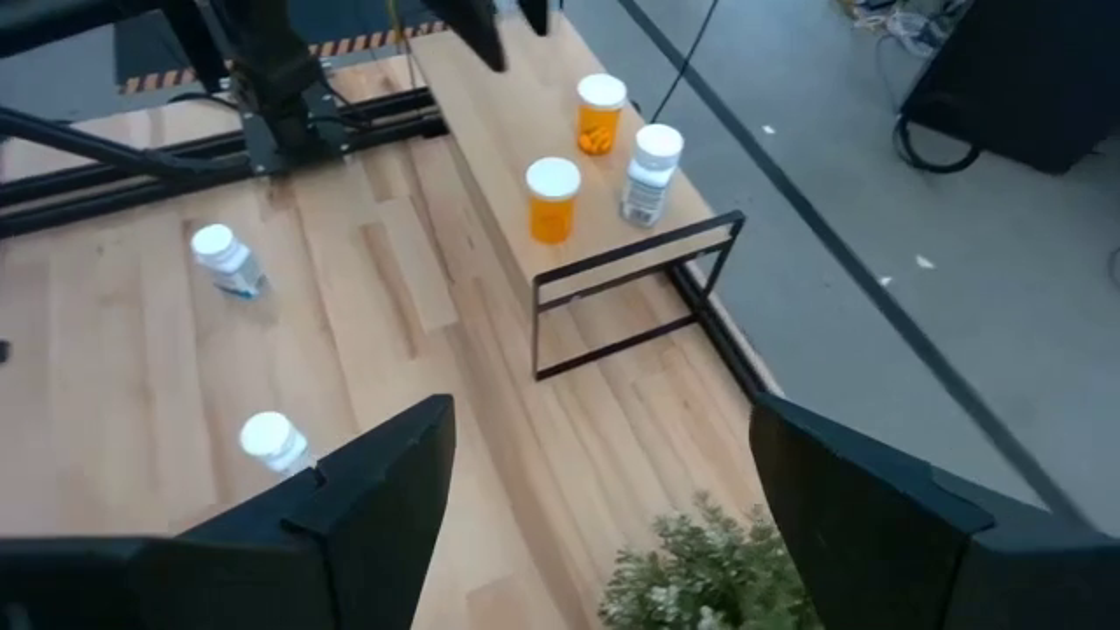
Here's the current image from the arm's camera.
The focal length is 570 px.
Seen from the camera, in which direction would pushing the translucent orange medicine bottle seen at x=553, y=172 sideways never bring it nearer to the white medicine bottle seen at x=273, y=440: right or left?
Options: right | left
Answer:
right
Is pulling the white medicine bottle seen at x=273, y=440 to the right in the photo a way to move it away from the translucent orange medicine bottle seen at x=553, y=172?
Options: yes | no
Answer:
no
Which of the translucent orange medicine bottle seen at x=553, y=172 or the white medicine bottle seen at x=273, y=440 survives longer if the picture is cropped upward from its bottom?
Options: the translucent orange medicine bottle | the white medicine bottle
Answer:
the translucent orange medicine bottle
